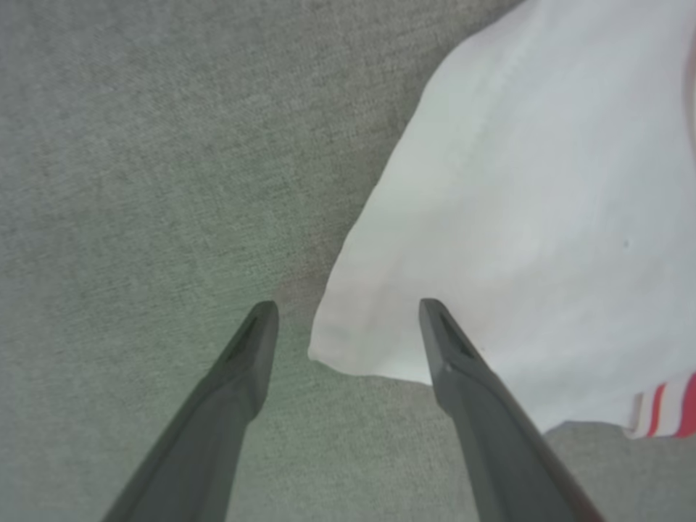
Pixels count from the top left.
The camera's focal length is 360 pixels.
Query: From the viewpoint of this shot, is the white sleeve @ (544, 218) under 200 millimetres away? Answer yes or no.
Result: yes
Query: How do pixel (571, 40) and pixel (686, 438) compare, which is closer to the camera?
Result: pixel (571, 40)
Query: In this picture, how far from the camera is pixel (8, 66)? No need to be exact. Say it as you would aloud.
Result: one hundred fourteen millimetres
Query: Depth reading at pixel (230, 251)? No need to be exact. Say it as you would aloud.
Result: one hundred seventeen millimetres
Query: When you look at this picture and think about how far things are from the camera, which would you say is nearer, pixel (146, 422) or pixel (692, 201)?
Result: pixel (692, 201)
